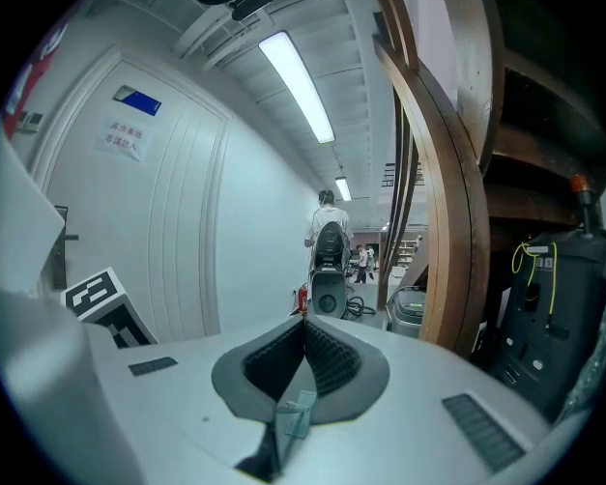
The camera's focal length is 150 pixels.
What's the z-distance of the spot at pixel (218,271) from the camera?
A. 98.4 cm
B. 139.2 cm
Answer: A. 98.4 cm
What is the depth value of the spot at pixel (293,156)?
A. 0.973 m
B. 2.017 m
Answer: B. 2.017 m
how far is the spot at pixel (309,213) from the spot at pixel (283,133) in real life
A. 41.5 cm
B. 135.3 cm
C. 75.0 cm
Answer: B. 135.3 cm
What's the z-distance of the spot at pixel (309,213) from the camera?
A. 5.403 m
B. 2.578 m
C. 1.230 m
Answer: B. 2.578 m
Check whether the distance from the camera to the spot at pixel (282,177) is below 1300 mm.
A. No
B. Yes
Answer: A. No
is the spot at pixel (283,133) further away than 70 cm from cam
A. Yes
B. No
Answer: A. Yes
